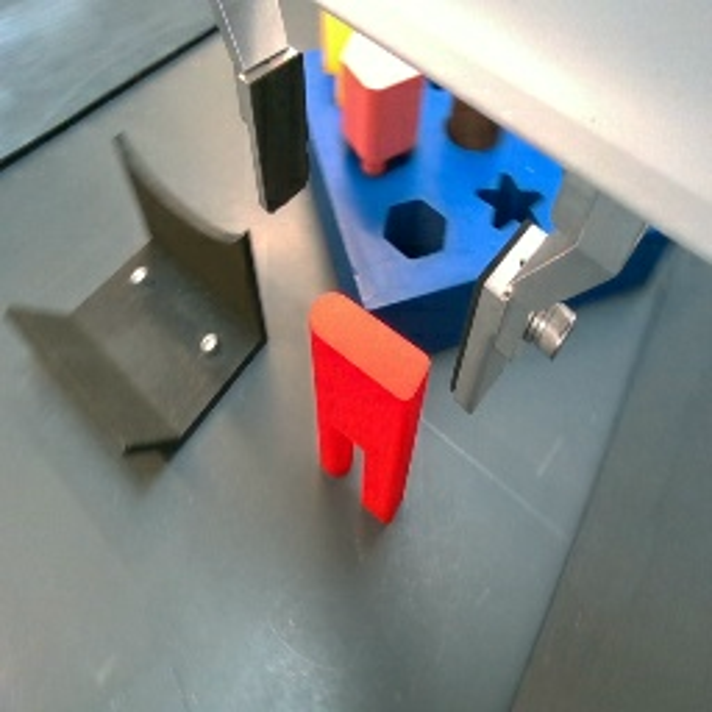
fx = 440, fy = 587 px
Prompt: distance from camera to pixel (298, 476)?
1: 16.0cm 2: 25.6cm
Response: 2

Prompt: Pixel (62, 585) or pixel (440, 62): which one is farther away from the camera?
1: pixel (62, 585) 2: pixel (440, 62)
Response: 1

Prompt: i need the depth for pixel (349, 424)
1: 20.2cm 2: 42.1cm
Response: 1

